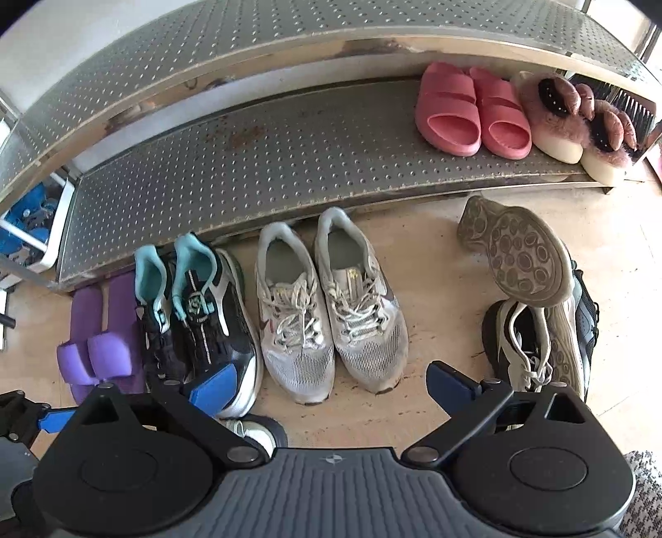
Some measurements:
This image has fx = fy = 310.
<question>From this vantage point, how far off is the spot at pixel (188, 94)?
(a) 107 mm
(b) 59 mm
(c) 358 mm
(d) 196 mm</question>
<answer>(d)</answer>
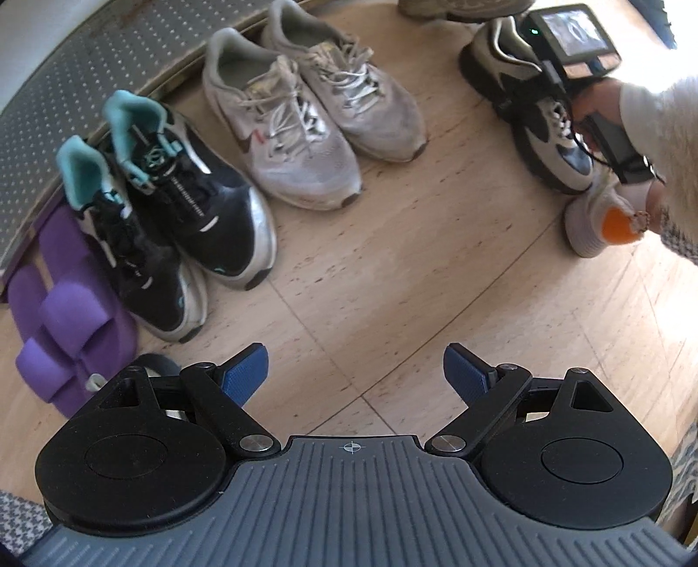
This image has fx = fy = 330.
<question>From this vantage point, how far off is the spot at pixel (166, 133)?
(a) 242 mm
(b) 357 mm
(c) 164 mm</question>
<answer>(a)</answer>
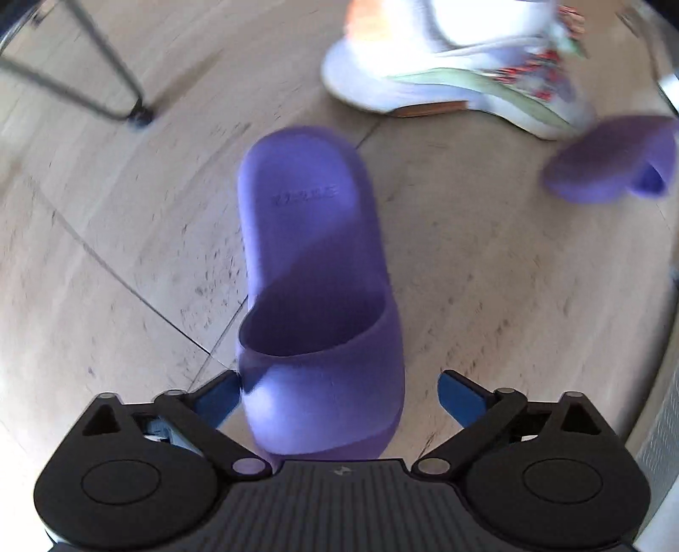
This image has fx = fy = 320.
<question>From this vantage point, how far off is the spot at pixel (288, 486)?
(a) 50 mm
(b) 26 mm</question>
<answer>(a)</answer>
